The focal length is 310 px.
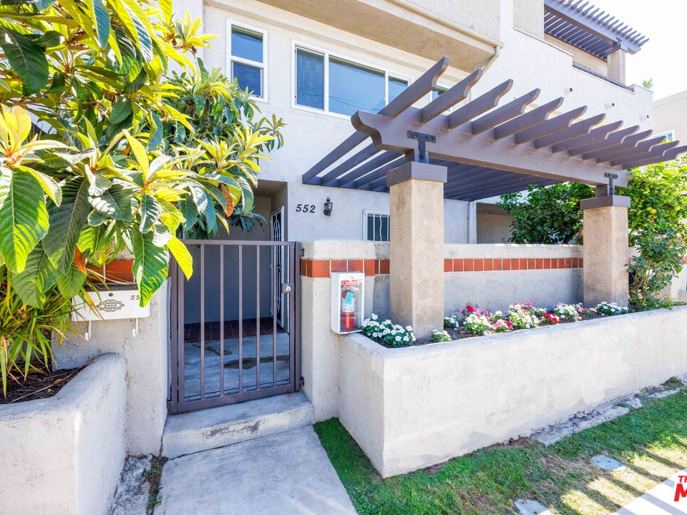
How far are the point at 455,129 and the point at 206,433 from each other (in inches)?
181

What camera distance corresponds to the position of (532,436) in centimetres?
361

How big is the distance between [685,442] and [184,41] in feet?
21.9

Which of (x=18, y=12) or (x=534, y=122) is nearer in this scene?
(x=18, y=12)

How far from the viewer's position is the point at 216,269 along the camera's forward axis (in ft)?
25.9

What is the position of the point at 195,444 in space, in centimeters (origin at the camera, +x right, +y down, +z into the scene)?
(-157, 197, 327)

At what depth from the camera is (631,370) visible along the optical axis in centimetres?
449

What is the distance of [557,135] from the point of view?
4.30m

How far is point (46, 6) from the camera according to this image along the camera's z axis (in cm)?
131

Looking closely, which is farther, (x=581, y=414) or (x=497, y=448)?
(x=581, y=414)

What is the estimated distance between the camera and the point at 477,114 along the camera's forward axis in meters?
3.43

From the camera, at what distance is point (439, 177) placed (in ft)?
12.1

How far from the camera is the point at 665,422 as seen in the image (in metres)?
3.91

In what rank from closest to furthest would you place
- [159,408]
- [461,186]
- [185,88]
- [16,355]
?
[16,355], [159,408], [185,88], [461,186]

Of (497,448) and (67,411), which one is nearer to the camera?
(67,411)

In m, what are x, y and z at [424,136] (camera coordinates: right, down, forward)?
(0.97, -1.46, 3.73)

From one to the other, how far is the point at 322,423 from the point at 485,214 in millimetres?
9442

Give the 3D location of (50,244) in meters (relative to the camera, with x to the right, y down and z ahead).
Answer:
(-1.44, -0.07, 1.52)

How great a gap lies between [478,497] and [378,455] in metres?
0.92

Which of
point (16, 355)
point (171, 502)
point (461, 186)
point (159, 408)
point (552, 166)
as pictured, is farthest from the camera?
point (461, 186)

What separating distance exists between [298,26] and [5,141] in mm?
6526

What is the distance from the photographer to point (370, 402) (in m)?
3.12

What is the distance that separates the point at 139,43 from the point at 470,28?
8.20m
